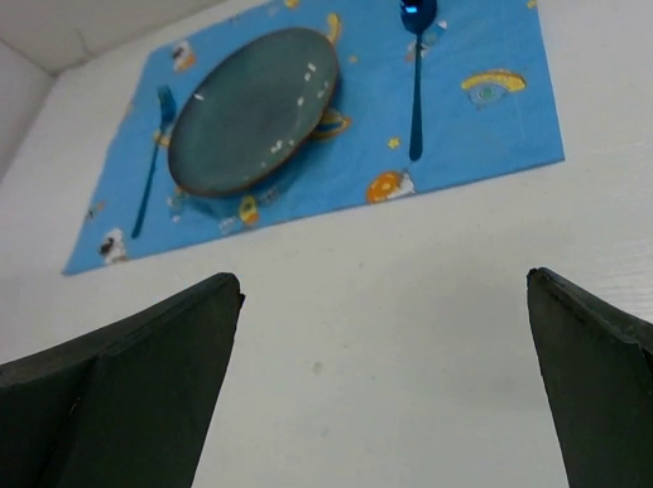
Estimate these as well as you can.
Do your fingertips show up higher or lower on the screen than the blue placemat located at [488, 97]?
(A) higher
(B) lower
B
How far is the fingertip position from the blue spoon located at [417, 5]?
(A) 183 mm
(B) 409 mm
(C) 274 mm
B
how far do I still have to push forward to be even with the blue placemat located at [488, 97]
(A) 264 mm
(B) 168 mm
A
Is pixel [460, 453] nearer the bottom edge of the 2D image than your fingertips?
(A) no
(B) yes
B
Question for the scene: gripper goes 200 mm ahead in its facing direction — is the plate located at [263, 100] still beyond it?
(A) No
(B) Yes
B
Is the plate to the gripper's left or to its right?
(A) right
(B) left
B
